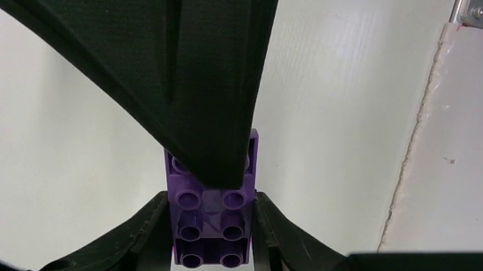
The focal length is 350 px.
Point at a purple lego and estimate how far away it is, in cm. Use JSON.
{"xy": [210, 217], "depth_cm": 13.1}
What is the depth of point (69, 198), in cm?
33.5
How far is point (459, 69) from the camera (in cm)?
31.7
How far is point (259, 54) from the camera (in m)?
0.087
